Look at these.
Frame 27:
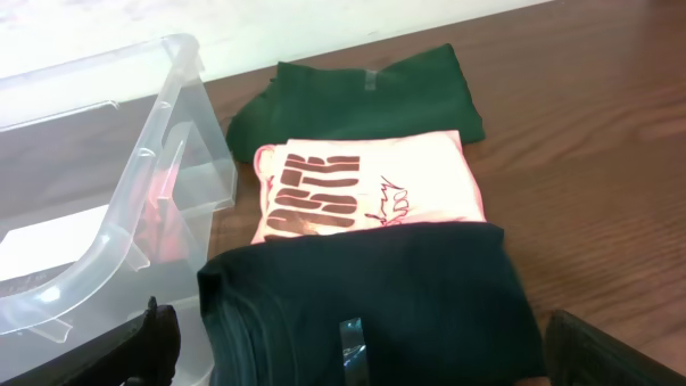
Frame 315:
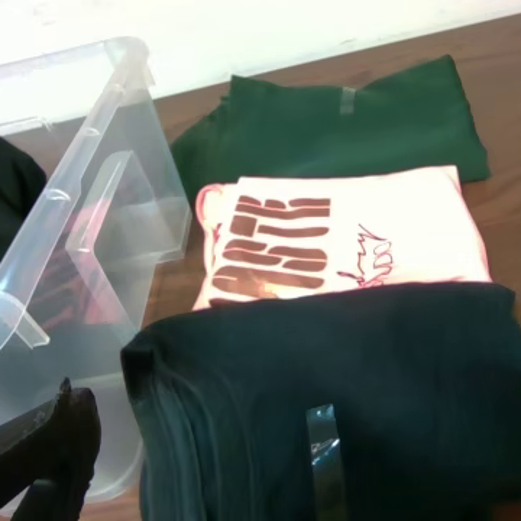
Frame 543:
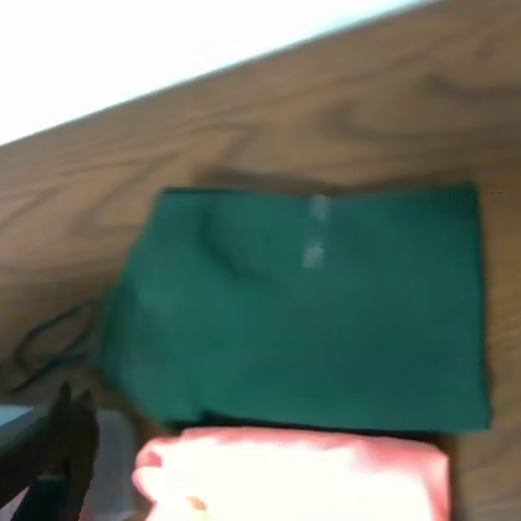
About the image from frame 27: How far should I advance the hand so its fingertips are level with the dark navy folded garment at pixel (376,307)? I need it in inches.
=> 3.7 inches
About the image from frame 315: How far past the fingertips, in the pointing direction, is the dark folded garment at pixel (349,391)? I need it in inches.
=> 3.7 inches
